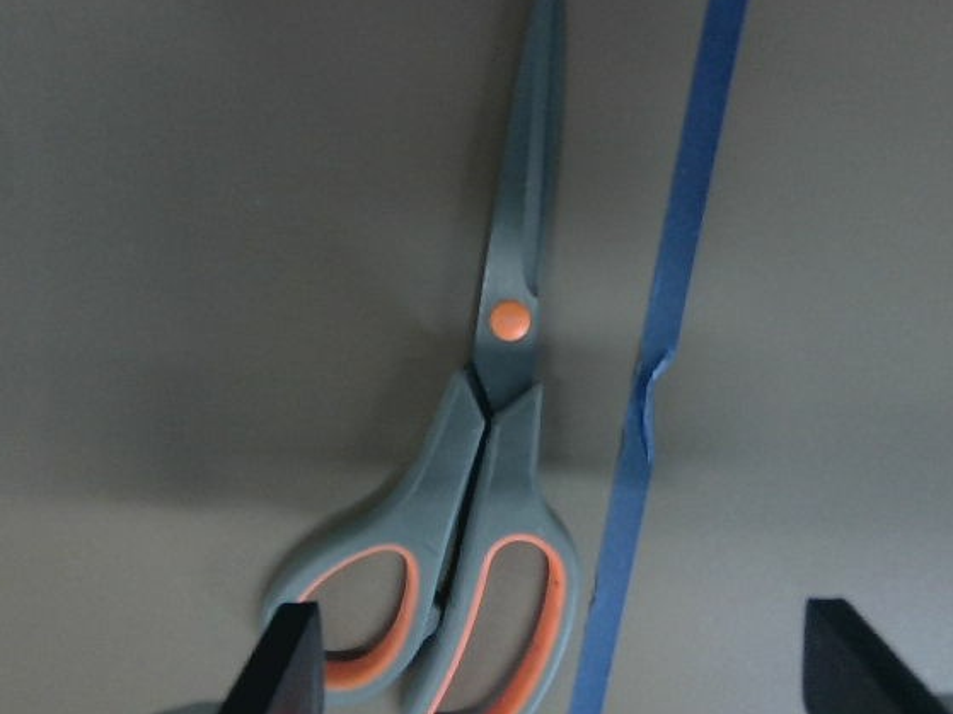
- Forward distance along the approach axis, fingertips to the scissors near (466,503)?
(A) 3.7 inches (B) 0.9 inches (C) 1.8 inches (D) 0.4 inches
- C
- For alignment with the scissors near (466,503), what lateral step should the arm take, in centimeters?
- left 2.0 centimeters
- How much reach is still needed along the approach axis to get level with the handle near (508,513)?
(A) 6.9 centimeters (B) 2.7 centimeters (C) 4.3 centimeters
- C
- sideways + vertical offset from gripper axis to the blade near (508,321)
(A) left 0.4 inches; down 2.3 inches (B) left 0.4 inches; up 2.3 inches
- B
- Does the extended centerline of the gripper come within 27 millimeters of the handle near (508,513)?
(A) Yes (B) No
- A
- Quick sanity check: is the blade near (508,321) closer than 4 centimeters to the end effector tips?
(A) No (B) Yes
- A
